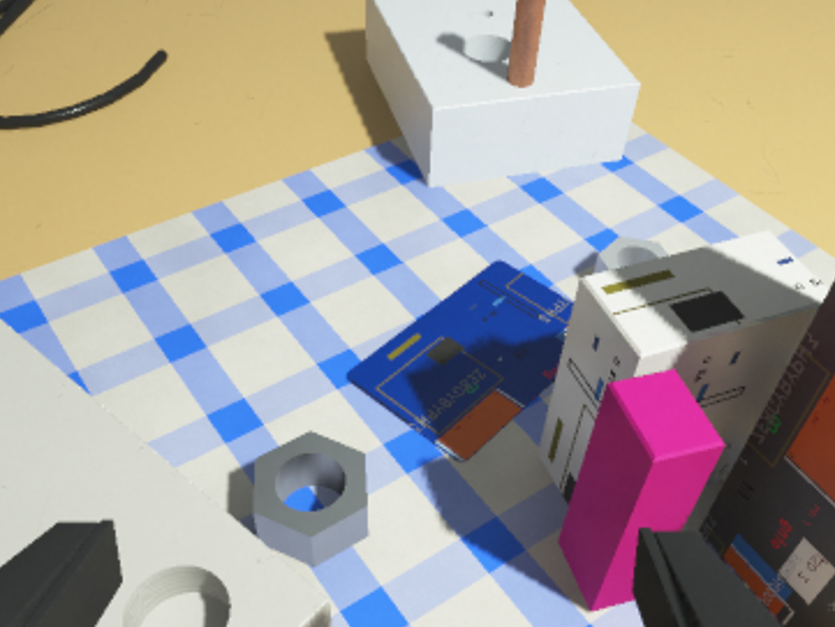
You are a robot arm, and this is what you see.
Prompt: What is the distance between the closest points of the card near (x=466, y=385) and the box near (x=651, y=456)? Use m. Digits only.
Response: 0.039

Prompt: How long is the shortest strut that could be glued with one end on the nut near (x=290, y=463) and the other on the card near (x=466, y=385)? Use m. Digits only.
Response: 0.027

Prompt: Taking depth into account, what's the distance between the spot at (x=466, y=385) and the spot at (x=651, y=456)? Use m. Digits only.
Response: 0.113

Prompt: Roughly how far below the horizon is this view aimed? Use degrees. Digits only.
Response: 44

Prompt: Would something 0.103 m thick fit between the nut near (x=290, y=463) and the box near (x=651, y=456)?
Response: no

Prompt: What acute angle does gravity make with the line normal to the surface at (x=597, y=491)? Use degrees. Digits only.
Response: 90

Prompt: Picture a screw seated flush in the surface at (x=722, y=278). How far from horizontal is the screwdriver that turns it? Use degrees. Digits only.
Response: 90

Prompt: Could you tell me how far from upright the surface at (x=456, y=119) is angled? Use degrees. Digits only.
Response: 1

